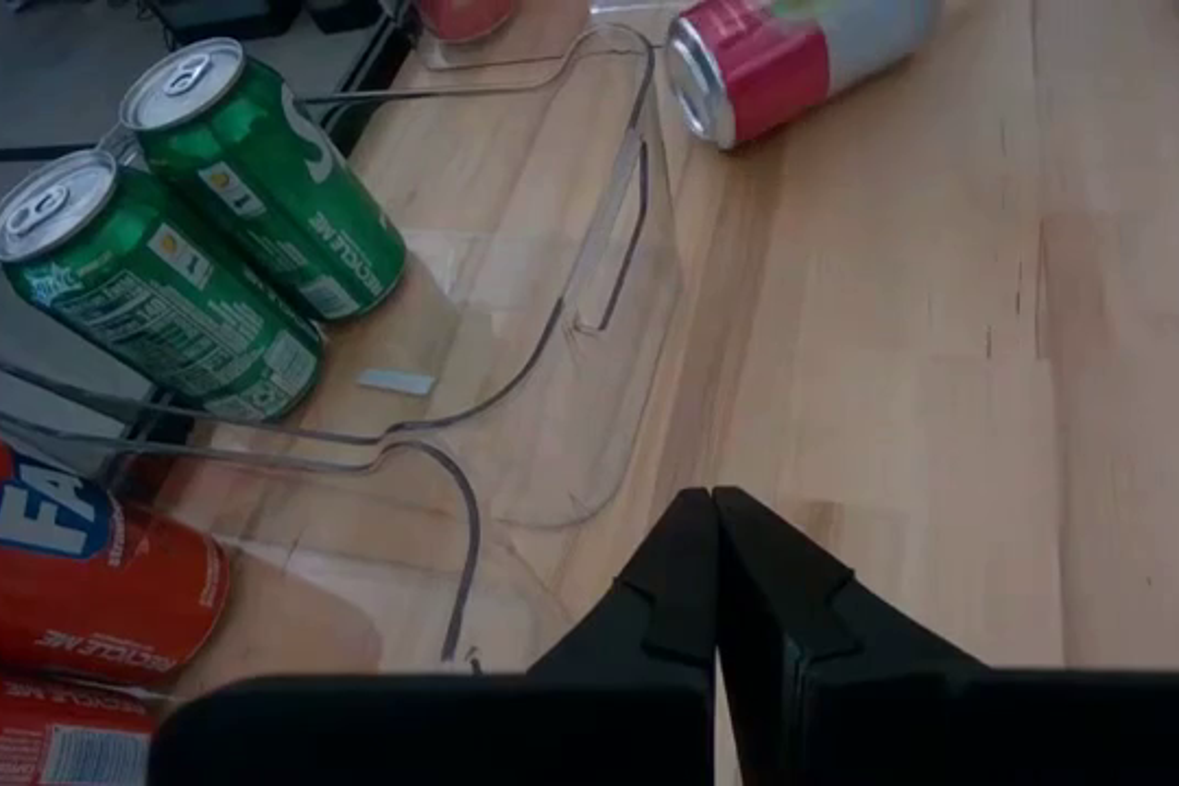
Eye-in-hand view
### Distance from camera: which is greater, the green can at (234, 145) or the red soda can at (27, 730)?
the green can

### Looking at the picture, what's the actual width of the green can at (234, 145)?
2.4 inches

